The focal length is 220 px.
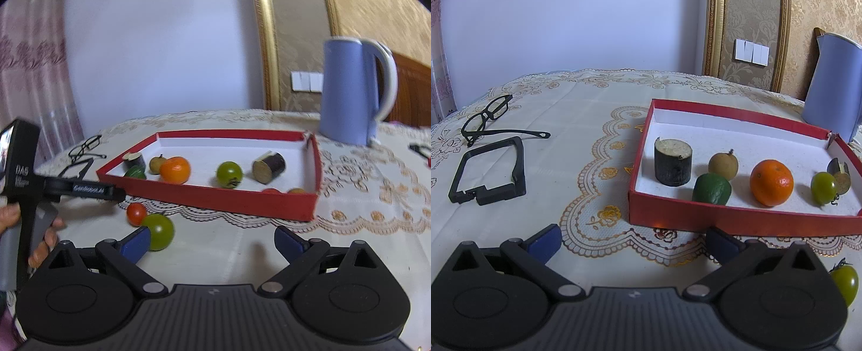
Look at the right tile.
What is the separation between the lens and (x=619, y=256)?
137mm

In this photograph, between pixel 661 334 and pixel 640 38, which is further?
pixel 640 38

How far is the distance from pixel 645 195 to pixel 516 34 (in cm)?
96.0

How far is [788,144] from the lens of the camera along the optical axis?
0.273 metres

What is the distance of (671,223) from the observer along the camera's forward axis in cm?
15.0

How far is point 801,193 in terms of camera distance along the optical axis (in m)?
0.194

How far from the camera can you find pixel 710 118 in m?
0.281

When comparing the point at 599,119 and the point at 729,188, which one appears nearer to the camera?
the point at 729,188

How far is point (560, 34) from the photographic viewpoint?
69.9 cm

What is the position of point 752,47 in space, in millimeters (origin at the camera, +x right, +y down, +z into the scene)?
(442, -519, 707)

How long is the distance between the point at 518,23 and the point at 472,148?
2.507 feet

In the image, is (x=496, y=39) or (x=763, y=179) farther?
(x=496, y=39)

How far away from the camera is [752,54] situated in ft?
2.386

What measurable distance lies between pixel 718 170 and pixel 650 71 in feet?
1.571

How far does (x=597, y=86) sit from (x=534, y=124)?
19.6 centimetres

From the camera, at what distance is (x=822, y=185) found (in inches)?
6.70

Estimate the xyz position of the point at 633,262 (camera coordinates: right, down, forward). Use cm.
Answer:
(-0.8, 5.6, 13.4)

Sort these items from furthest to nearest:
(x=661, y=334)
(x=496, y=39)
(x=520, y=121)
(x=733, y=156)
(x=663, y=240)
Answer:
(x=496, y=39) > (x=520, y=121) > (x=733, y=156) > (x=663, y=240) > (x=661, y=334)

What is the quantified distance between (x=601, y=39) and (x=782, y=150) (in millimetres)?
784

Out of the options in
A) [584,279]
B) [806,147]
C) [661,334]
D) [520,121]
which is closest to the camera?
[661,334]

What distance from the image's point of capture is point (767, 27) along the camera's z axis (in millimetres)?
656

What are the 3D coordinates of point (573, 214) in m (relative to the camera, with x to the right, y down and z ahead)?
(-0.057, 0.031, 0.164)

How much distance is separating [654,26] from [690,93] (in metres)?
0.524
